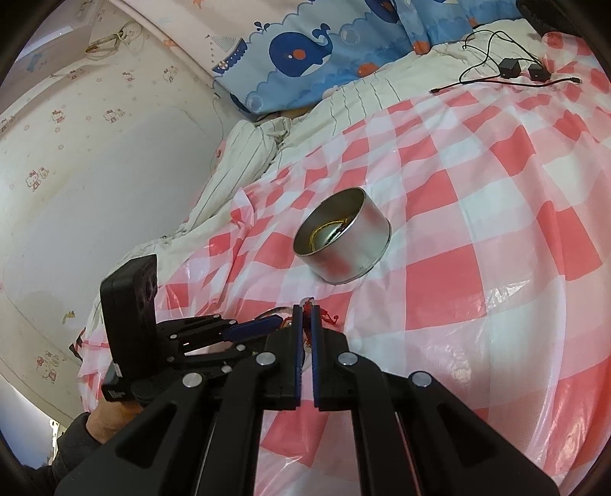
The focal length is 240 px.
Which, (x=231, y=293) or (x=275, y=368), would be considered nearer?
(x=275, y=368)

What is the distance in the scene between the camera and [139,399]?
0.106 m

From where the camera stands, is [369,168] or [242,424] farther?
[369,168]

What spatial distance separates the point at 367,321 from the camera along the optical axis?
0.176 m

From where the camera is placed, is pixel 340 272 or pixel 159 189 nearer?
pixel 340 272

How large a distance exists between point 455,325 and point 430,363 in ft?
0.093

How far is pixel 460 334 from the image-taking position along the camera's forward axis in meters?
0.115

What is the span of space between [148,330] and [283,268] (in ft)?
0.668

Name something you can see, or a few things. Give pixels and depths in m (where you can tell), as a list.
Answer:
- whale-print pillow (306, 50)
- striped blanket (244, 160): 0.753 m

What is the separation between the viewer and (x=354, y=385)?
0.069 meters

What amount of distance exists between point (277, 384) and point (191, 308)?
39.6 cm

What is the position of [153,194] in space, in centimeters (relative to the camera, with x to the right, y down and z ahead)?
(-69.3, -27.8, 87.6)

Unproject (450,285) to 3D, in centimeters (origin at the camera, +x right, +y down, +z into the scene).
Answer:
(9.7, 2.0, 13.8)

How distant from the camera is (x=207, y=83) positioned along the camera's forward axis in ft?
2.724

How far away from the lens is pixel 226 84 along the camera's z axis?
2.645 ft

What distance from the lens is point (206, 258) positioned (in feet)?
1.650

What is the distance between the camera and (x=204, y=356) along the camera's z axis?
15.6cm

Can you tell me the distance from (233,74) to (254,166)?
1.660 ft
